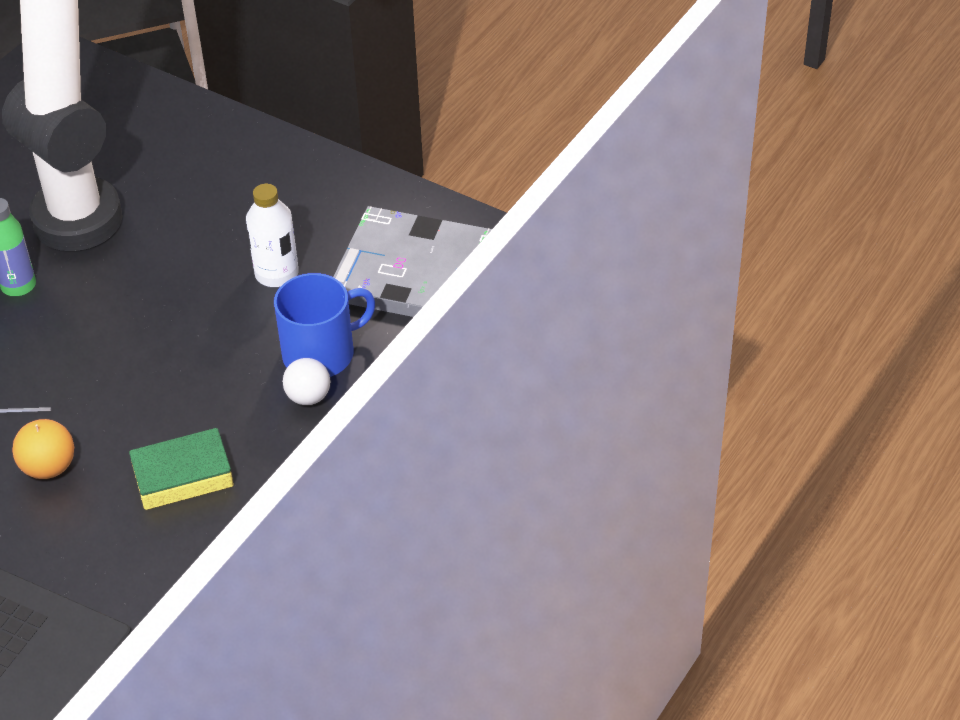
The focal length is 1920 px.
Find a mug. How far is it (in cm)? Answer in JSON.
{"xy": [315, 308], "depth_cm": 237.5}
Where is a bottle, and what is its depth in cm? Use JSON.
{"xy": [271, 238], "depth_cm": 239.1}
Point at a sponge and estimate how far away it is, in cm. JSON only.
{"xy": [181, 468], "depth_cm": 221.2}
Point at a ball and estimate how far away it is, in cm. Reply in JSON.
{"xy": [306, 381], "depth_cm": 227.5}
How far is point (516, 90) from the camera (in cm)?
393.4
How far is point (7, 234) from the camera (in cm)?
238.2
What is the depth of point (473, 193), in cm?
372.7
